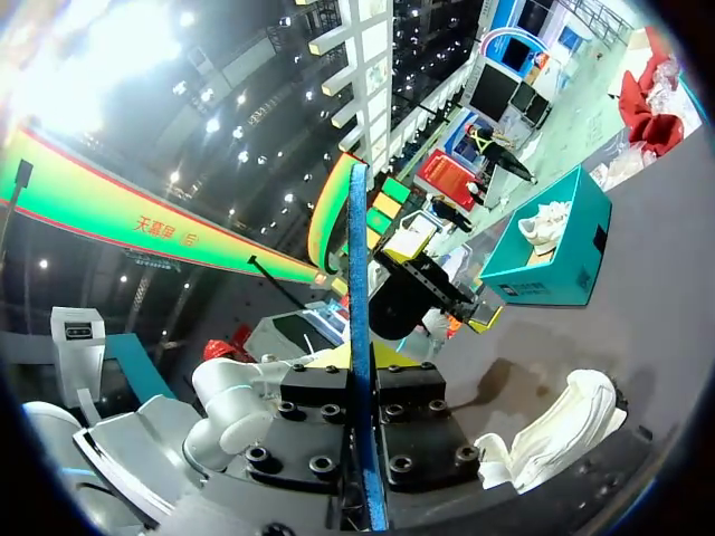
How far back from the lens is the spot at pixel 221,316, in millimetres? 6959
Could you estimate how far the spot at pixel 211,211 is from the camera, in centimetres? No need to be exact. 540
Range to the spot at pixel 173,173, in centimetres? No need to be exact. 397
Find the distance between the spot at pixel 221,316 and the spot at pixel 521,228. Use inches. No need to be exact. 335
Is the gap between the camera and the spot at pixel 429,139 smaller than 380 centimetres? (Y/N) N.
